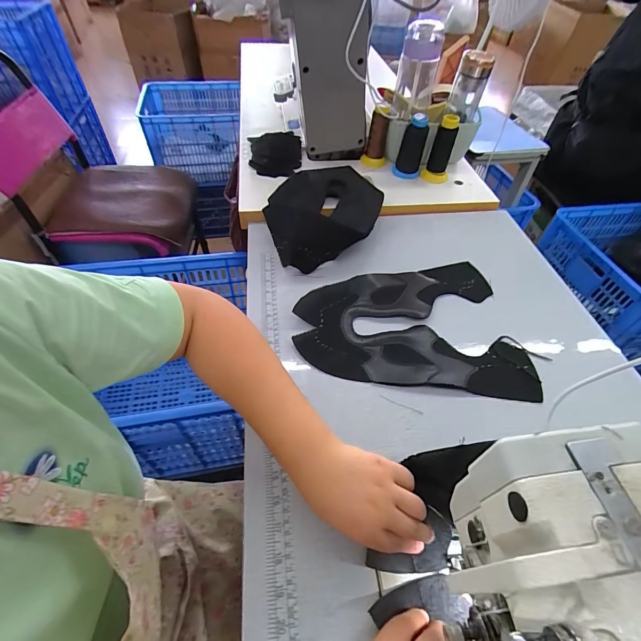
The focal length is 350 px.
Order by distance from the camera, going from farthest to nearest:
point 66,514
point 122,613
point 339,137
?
1. point 339,137
2. point 122,613
3. point 66,514

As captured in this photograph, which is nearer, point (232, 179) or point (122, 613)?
point (122, 613)

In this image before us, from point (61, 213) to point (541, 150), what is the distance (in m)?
1.43

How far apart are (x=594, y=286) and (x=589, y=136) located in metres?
0.71

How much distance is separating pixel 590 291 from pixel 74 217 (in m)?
1.51

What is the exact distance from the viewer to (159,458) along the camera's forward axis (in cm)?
70.4

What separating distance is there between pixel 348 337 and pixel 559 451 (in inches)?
13.20

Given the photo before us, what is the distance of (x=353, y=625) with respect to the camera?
305 millimetres

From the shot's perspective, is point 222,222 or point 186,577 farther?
point 222,222

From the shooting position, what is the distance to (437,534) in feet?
1.13

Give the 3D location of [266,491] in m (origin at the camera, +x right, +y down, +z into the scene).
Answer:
(-0.058, 0.184, 0.373)

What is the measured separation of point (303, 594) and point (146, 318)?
0.29m

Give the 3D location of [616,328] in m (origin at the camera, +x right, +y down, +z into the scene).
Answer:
(0.777, 0.022, 0.908)

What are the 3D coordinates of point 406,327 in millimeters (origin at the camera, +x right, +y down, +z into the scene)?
(129, 11, 517)

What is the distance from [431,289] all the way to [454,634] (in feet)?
1.44

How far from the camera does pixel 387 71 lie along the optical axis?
123.6 cm

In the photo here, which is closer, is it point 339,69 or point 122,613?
point 122,613

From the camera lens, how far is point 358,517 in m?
0.30

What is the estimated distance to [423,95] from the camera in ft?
2.70

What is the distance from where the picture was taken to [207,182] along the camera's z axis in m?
1.58

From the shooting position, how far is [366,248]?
639mm

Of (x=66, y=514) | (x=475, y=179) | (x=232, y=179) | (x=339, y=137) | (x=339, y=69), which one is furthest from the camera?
(x=232, y=179)

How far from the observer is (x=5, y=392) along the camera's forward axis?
21.2 centimetres
